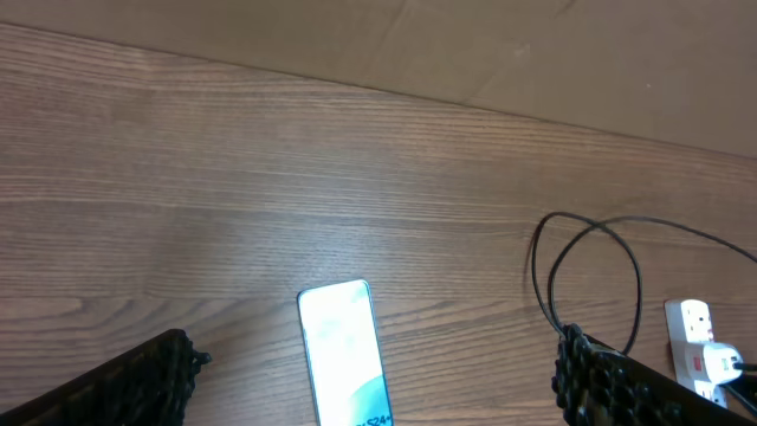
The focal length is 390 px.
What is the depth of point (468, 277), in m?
0.469
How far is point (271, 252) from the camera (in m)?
0.399
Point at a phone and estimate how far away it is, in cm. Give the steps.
Position in the image: (350, 392)
Endpoints: (308, 363), (378, 351)
Size in pixels = sqrt((378 - 308)**2 + (363 - 351)**2) = 71 px
Actual size ~ 7.3 cm
Depth = focal length * actual size / size in pixels = 390 * 7.3 / 71 = 40.1 cm
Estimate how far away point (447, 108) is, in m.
0.507
